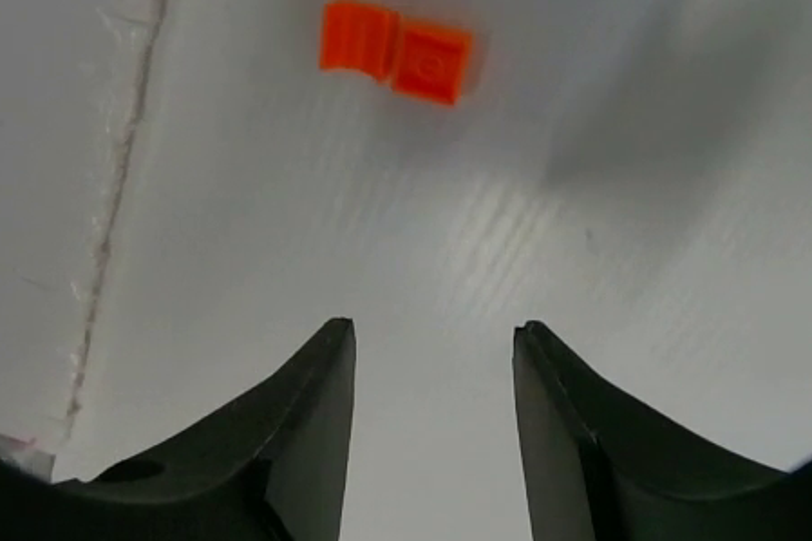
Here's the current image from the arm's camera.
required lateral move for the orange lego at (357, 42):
Left
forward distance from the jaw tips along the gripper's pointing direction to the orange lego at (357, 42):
6.2 centimeters
